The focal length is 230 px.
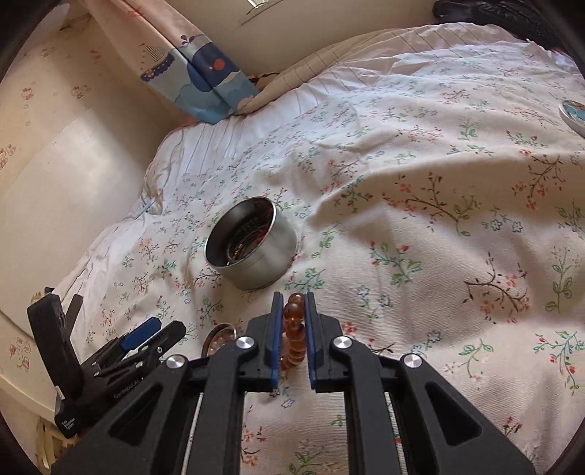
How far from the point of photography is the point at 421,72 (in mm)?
300

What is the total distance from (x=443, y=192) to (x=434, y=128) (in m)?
0.110

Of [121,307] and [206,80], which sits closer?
[121,307]

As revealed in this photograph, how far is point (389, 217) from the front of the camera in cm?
17.1

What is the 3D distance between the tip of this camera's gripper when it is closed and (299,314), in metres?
0.008

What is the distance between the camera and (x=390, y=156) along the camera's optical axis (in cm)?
20.4

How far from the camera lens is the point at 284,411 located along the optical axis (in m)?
0.120

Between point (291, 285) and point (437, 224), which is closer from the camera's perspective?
point (437, 224)

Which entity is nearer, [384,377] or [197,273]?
[384,377]

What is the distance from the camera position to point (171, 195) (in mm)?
623

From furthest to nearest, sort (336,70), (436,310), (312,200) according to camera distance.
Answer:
1. (336,70)
2. (312,200)
3. (436,310)

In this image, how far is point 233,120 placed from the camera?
0.808m

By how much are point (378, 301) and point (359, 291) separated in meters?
0.018

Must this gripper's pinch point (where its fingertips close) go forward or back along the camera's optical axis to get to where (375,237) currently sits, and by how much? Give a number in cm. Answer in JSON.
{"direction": "forward", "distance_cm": 5.1}

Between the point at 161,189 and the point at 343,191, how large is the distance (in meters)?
0.682

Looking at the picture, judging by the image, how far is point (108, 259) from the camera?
0.423 meters

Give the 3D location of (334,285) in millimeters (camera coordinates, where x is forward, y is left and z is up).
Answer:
(181, -33, -33)

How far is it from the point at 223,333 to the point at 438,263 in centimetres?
20.6

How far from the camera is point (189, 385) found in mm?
61

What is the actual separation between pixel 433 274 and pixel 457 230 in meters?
0.042

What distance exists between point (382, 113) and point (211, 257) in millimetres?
309

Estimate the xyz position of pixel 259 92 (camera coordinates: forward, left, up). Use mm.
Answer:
(788, 148, 649)

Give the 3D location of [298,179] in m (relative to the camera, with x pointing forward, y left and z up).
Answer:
(0.304, -0.006, 0.091)

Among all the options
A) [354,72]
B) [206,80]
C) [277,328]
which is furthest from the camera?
[206,80]

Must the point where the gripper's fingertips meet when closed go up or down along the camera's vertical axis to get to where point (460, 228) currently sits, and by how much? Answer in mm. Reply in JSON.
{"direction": "up", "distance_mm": 49}

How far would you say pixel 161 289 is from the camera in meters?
0.360

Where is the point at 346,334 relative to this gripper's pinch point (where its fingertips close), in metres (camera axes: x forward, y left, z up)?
(0.024, -0.037, -0.029)
